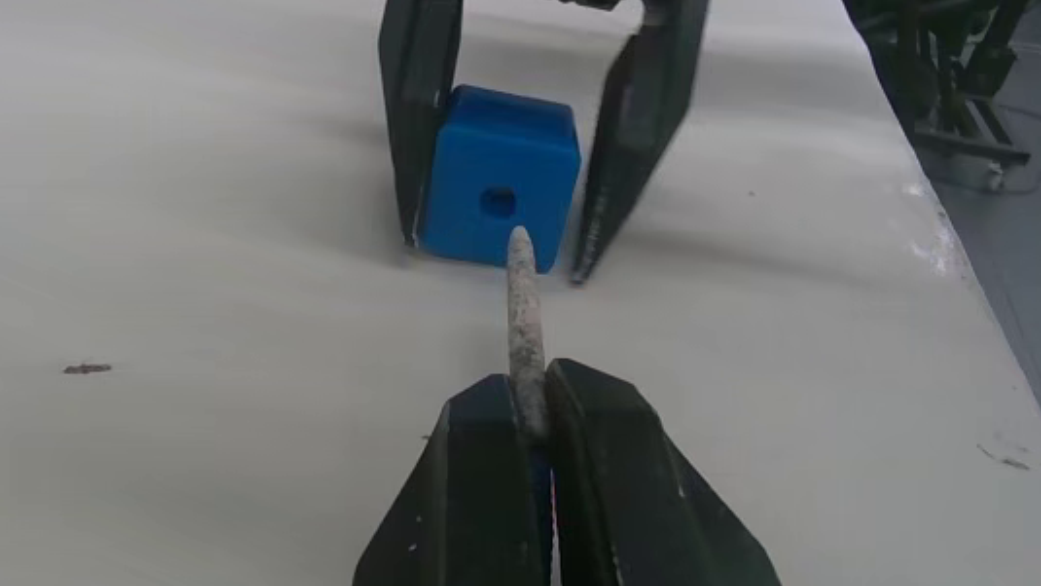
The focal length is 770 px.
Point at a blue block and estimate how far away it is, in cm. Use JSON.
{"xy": [508, 148], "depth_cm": 15.2}
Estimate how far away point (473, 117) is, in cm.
15.6
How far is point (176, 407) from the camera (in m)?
0.124
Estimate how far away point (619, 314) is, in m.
0.156
